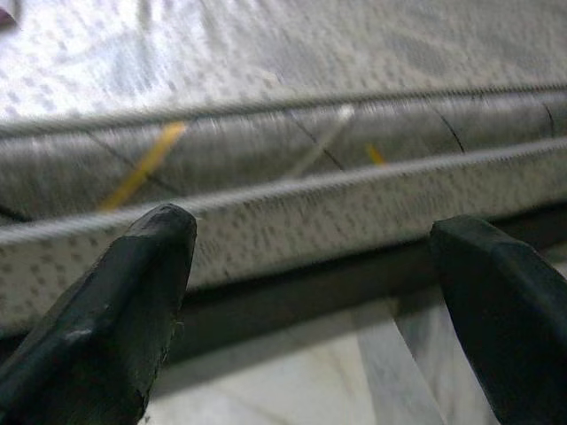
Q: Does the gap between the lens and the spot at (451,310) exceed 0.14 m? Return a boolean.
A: False
